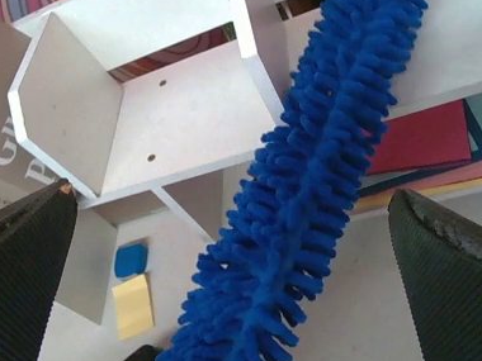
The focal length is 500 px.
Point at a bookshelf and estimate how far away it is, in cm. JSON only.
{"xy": [166, 136], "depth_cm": 45.1}
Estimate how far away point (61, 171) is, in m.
0.414
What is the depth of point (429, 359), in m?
0.120
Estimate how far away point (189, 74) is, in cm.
49.3
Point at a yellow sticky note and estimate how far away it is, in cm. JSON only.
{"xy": [132, 297], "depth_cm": 66.6}
